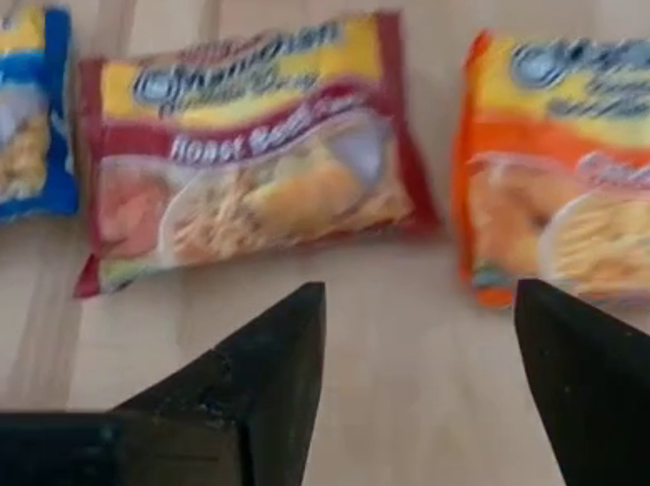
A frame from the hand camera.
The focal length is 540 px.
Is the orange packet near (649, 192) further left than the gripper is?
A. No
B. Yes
A. No
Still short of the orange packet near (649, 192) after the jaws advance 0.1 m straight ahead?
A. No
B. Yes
A. No
